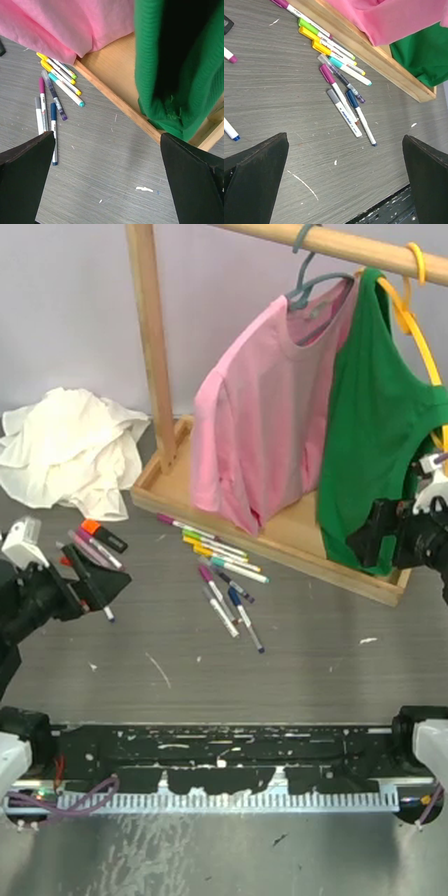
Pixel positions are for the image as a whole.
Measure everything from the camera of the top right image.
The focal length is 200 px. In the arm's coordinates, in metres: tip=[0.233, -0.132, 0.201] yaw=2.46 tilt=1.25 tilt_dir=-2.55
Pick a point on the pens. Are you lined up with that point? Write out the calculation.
Pens: pixel (338, 91)
Spot straight below the gripper: (260, 149)
Offset right in the image ≈ 0.130 m
Offset up in the image ≈ 0.119 m
Image right, in the arm's axes = (cos(yaw), sin(yaw)) = (cos(2.46), sin(2.46)) = (-0.777, 0.630)
Image up, in the arm's axes = (-sin(yaw), cos(yaw)) = (-0.630, -0.777)
Move = offset right * image right + offset up * image up = 0.130 * (-0.777, 0.630) + 0.119 * (-0.630, -0.777) = (-0.176, -0.011) m
Goal = tip + move = (0.233, -0.132) + (-0.176, -0.011) = (0.057, -0.143) m
Distance to move = sqrt((-0.176)^2 + (-0.011)^2) = 0.176 m
Lined up (within 0.02 m)? 0.176 >= 0.02, so no
